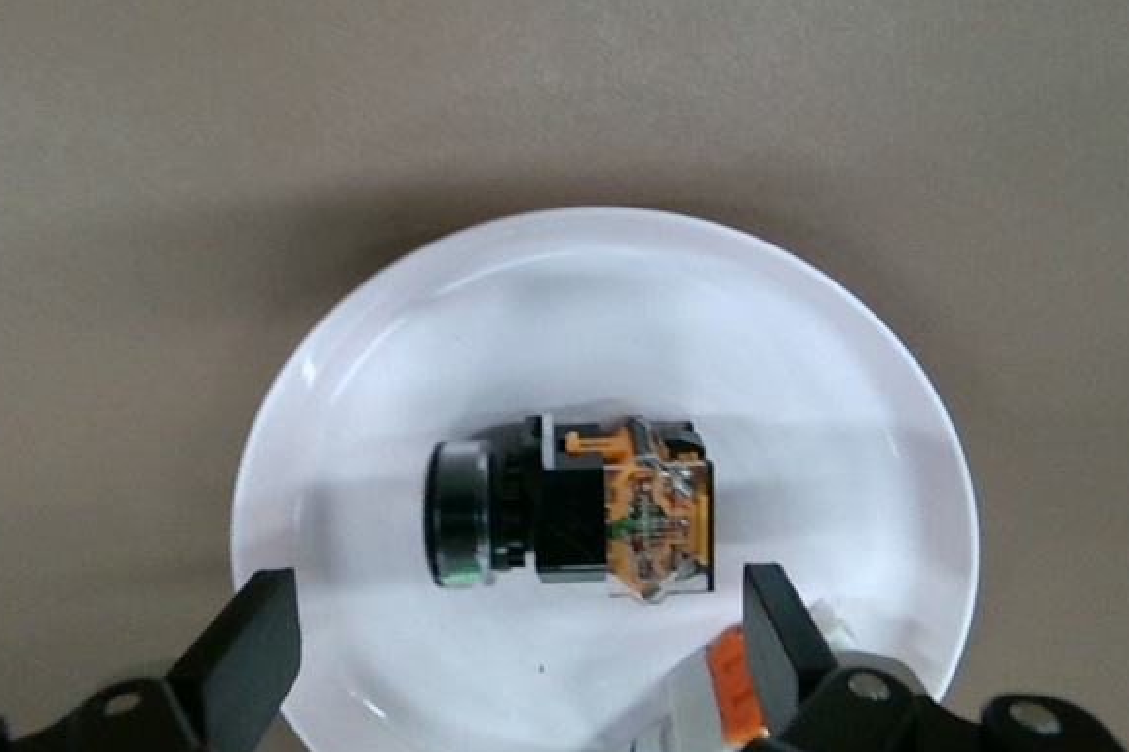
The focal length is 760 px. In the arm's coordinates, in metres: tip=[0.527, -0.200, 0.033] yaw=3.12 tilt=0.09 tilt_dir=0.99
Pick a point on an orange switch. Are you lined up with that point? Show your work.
Orange switch: at (568, 507)
Spot straight below the gripper: (526, 548)
Offset right in the image ~ 0.010 m
Offset up in the image ~ 0.009 m
Image right, in the arm's axes = (cos(yaw), sin(yaw)) = (cos(3.12), sin(3.12)) = (-1.000, 0.022)
Image up, in the arm's axes = (-sin(yaw), cos(yaw)) = (-0.022, -1.000)
Move = offset right * image right + offset up * image up = 0.010 * (-1.000, 0.022) + 0.009 * (-0.022, -1.000) = (-0.010, -0.009) m
Target = tip + move = (0.527, -0.200) + (-0.010, -0.009) = (0.517, -0.209) m
Length of the move = sqrt((-0.010)**2 + (-0.009)**2) = 0.013 m
Lined up (within 0.02 m)? 0.013 < 0.02, so yes
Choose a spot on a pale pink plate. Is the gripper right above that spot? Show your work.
Pale pink plate: at (722, 302)
Spot straight below the gripper: (526, 548)
Offset right in the image ~ 0.048 m
Offset up in the image ~ 0.054 m
Image right, in the arm's axes = (cos(yaw), sin(yaw)) = (cos(3.12), sin(3.12)) = (-1.000, 0.022)
Image up, in the arm's axes = (-sin(yaw), cos(yaw)) = (-0.022, -1.000)
Move = offset right * image right + offset up * image up = 0.048 * (-1.000, 0.022) + 0.054 * (-0.022, -1.000) = (-0.049, -0.053) m
Target = tip + move = (0.527, -0.200) + (-0.049, -0.053) = (0.478, -0.253) m
Length of the move = sqrt((-0.049)**2 + (-0.053)**2) = 0.072 m
Lined up (within 0.02 m)? 0.072 >= 0.02, so no
